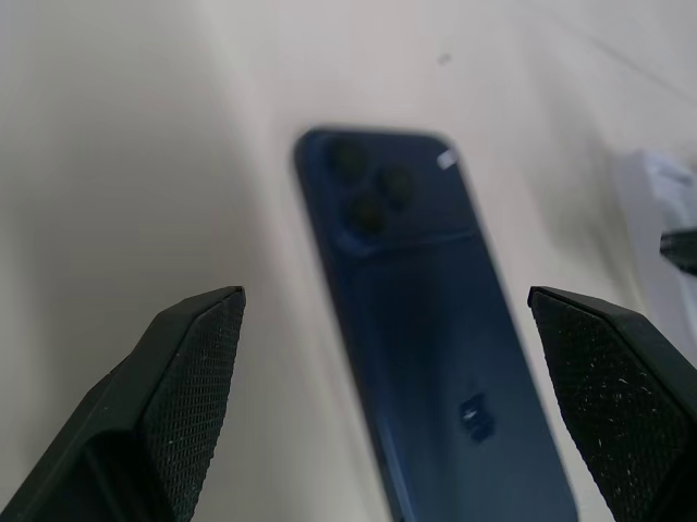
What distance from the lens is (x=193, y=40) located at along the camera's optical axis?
0.437 ft

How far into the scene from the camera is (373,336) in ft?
0.42

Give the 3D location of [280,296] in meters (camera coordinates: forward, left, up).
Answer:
(0.124, 0.020, -0.010)

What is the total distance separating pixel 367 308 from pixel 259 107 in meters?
0.07

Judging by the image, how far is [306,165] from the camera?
13.6cm

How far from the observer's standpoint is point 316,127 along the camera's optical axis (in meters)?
0.15

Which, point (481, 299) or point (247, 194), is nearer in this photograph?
point (247, 194)

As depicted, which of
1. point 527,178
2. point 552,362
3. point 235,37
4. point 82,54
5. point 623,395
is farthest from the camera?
point 527,178

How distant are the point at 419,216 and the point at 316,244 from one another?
0.04 m

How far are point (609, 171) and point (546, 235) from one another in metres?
0.10

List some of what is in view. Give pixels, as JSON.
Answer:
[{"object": "phone", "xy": [425, 326]}]

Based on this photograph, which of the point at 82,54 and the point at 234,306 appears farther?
the point at 82,54

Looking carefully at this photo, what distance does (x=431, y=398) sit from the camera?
0.13 metres

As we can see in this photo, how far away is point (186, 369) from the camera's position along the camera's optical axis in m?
0.07

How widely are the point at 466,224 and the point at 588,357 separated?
0.308 ft

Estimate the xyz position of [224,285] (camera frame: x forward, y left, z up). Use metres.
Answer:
(0.116, 0.033, -0.006)

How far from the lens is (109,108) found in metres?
0.11

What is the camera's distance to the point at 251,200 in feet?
0.42
